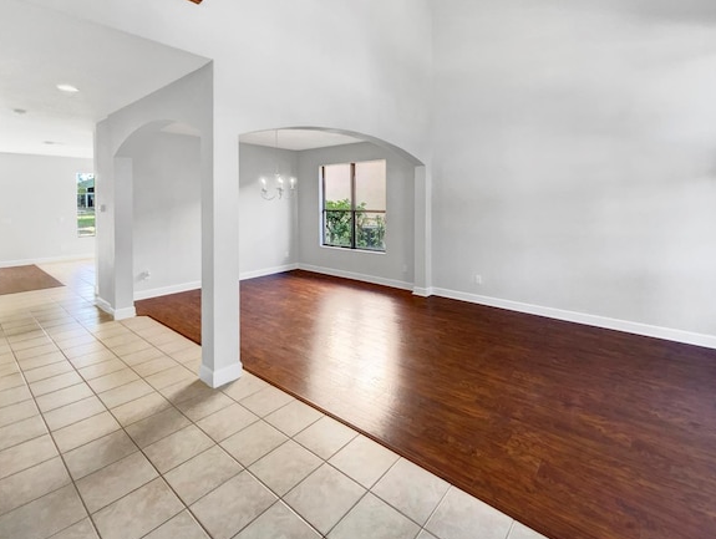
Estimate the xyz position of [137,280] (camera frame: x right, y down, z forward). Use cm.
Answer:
(-345, 17, 586)

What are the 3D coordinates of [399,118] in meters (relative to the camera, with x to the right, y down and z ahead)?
(0.58, -2.09, 4.98)

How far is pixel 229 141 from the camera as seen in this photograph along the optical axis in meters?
3.00

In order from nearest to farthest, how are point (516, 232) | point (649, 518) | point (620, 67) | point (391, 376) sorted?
point (649, 518), point (391, 376), point (620, 67), point (516, 232)

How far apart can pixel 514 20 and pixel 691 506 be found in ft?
17.6

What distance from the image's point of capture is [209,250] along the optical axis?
3.06m

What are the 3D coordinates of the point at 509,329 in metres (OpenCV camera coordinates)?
(1.85, 0.72, 4.39)

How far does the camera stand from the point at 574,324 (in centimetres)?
451

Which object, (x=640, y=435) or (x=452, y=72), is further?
(x=452, y=72)

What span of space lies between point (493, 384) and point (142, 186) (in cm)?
574

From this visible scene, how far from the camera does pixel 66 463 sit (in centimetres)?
225

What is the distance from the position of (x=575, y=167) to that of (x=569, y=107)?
0.74 m

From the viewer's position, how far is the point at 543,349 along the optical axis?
379 cm

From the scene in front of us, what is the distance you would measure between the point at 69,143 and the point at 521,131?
790 centimetres

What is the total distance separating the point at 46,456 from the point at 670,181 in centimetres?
582

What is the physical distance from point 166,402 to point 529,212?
4.62 m

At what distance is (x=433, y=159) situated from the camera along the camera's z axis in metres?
5.71

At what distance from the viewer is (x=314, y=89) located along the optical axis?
3647 millimetres

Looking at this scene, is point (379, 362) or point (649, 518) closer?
point (649, 518)

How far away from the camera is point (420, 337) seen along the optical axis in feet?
13.6

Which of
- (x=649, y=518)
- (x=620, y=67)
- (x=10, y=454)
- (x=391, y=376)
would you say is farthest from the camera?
(x=620, y=67)

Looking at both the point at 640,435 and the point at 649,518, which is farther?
the point at 640,435

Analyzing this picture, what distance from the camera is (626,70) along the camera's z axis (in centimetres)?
390
